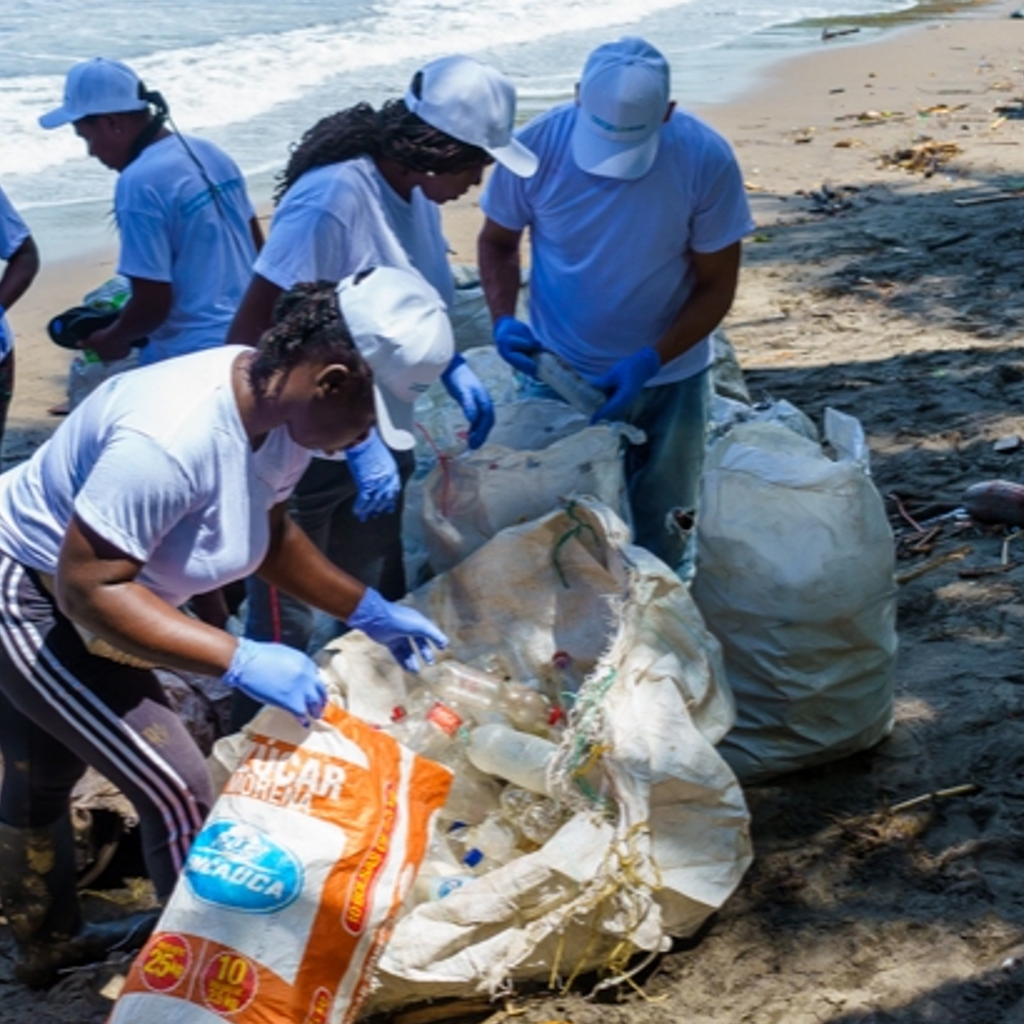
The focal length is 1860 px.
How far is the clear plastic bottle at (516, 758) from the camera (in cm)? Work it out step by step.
Edges: (468, 739), (548, 768)
Actual span ≈ 17.1 cm
Apparent span = sqrt((548 - 468)^2 + (768 - 739)^2) = 85 px
Distance from the camera = focal length * actual span / apparent span = 1860 * 17.1 / 85 = 374.2 cm
